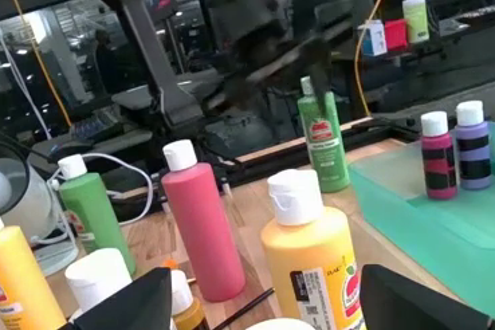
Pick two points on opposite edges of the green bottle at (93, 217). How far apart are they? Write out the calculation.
Real size ≈ 4.5 cm
Opposite edges: (75, 225), (111, 210)
Size in pixels = √((111 - 75)² + (225 - 210)²) = 39 px
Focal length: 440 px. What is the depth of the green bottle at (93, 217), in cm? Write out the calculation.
Distance = focal length × real size / size in pixels = 440 × 4.5 / 39 = 50.8 cm
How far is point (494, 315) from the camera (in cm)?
32.3
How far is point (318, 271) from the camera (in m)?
0.23
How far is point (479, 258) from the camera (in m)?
0.30
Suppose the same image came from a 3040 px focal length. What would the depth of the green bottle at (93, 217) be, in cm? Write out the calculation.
Distance = focal length × real size / size in pixels = 3040 × 4.5 / 39 = 350.8 cm
